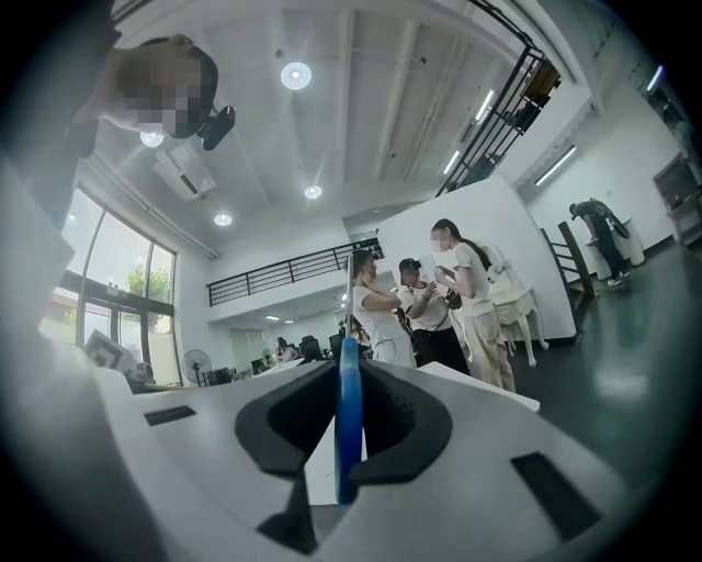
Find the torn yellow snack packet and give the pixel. Not visible.
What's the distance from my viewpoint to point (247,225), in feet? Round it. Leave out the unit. 18
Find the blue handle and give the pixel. (349,423)
